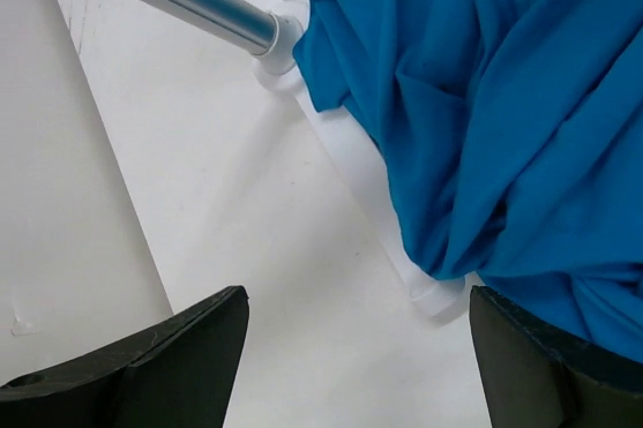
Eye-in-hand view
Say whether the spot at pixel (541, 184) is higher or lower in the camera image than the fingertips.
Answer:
Higher.
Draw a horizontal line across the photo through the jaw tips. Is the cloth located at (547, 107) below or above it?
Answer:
Above.
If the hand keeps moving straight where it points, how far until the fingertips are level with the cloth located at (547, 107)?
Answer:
~2.4 inches.
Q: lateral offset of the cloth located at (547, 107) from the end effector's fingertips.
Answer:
Right 2.7 inches.
